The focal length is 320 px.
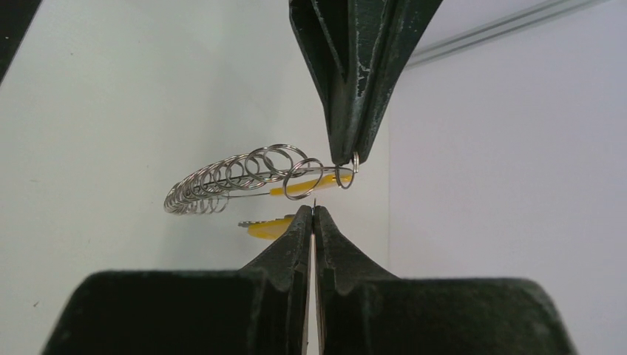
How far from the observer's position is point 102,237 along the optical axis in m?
0.28

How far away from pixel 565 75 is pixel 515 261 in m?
0.39

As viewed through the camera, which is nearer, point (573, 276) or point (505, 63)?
point (573, 276)

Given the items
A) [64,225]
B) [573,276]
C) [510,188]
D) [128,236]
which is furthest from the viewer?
[510,188]

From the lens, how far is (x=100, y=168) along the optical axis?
28.9cm

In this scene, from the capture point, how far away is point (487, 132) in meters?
0.69

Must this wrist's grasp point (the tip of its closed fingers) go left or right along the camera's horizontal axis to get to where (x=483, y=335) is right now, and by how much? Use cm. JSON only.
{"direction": "right", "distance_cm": 1.8}

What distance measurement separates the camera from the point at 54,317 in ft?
0.81

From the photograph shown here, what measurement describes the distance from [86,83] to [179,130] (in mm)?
95

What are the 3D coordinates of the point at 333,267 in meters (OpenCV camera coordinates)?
(0.004, 0.023, 0.081)

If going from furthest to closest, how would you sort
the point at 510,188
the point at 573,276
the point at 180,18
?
the point at 510,188 → the point at 573,276 → the point at 180,18

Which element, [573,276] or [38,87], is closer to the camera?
[38,87]

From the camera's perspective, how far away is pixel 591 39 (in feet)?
2.06

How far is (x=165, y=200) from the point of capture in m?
0.33

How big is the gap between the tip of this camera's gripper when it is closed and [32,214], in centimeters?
24.2

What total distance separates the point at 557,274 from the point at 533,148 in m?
0.24

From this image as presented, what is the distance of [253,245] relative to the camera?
0.42 m

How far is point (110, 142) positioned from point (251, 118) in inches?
7.45

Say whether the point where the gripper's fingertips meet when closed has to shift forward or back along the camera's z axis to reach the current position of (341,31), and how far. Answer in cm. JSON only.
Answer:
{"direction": "back", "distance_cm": 2.1}

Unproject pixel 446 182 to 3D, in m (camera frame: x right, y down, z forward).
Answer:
(0.292, 0.011, 0.714)

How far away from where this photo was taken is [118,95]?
0.31 meters

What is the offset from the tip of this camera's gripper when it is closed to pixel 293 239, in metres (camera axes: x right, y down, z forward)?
(-0.005, 0.003, -0.048)

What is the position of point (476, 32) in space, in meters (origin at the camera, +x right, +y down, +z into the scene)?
(0.387, -0.351, 0.762)

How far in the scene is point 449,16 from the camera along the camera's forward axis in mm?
743

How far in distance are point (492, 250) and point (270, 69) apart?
53.4 cm

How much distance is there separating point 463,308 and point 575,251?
2.217ft
